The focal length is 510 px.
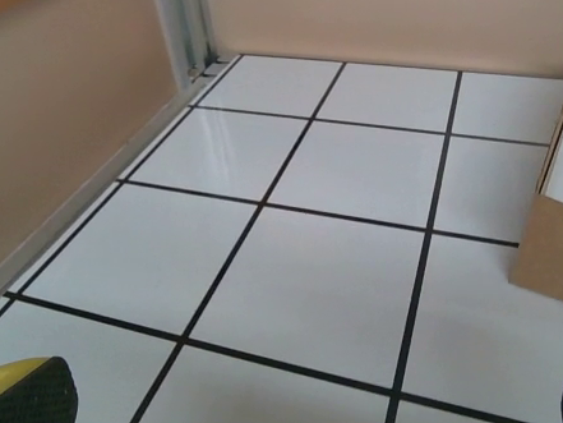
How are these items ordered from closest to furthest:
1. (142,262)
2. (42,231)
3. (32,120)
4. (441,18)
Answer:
1. (142,262)
2. (42,231)
3. (32,120)
4. (441,18)

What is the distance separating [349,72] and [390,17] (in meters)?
0.07

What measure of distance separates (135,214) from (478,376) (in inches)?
8.35

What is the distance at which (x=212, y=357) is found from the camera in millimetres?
230

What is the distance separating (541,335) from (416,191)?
0.11 metres

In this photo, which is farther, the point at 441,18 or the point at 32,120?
the point at 441,18

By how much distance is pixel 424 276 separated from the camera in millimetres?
251

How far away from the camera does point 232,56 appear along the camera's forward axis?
524 mm

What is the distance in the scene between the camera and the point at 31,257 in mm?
293

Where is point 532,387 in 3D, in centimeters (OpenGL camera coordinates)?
(10.3, -7.2, -20.1)

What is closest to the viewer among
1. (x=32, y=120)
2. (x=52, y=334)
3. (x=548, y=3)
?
(x=52, y=334)

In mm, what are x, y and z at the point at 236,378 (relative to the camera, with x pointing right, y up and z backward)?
(-19, -72, -220)

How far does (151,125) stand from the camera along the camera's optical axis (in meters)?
0.39

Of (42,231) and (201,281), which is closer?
(201,281)

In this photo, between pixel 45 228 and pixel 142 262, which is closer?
pixel 142 262

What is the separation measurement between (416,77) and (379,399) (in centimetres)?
28.7

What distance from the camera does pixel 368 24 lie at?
454 millimetres

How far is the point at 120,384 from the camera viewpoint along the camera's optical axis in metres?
0.23

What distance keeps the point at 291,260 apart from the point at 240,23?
0.32 metres

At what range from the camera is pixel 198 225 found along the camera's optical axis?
0.30 meters

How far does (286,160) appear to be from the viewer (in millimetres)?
341

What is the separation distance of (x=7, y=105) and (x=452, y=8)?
35.1 cm

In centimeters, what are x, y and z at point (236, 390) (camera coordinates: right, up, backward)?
(-1.9, -7.5, -21.6)
